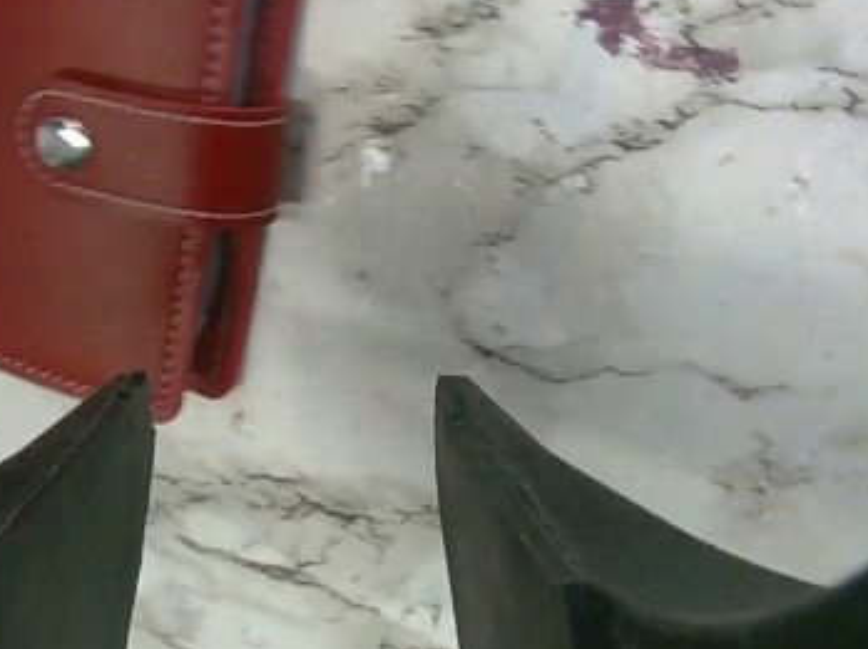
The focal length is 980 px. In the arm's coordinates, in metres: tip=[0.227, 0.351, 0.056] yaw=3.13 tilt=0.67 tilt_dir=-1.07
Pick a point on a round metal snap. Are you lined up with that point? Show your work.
Round metal snap: at (63, 142)
Where the gripper would land if lowered straight down: (374, 318)
Error right in the picture ≈ -0.048 m
Error up in the picture ≈ 0.035 m
Picture right, in the arm's axes = (cos(yaw), sin(yaw)) = (cos(3.13), sin(3.13)) = (-1.000, 0.012)
Picture up, in the arm's axes = (-sin(yaw), cos(yaw)) = (-0.012, -1.000)
Move = error right · picture right + error up · picture up = -0.048 · (-1.000, 0.012) + 0.035 · (-0.012, -1.000) = (0.048, -0.036) m
Goal = tip + move = (0.227, 0.351) + (0.048, -0.036) = (0.275, 0.315) m
Distance to move = √(0.048² + (-0.036)²) = 0.060 m
Lined up (within 0.02 m)? 0.060 ≥ 0.02, so no
